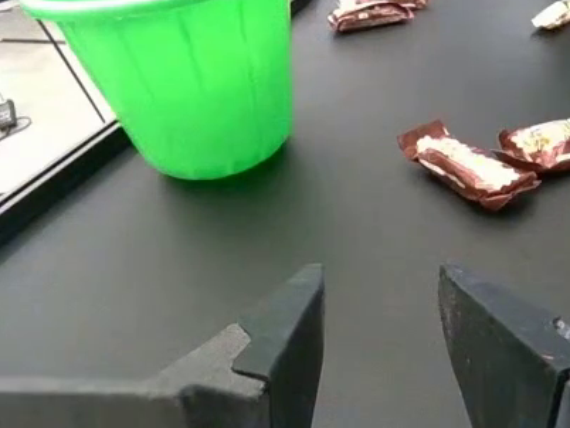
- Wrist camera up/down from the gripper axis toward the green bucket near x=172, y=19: up
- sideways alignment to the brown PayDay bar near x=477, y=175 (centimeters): right: 7.0
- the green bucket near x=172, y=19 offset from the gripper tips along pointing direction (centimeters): 15.8
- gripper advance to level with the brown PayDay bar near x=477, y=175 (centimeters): 16.9
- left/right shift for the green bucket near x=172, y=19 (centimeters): left: 9.8
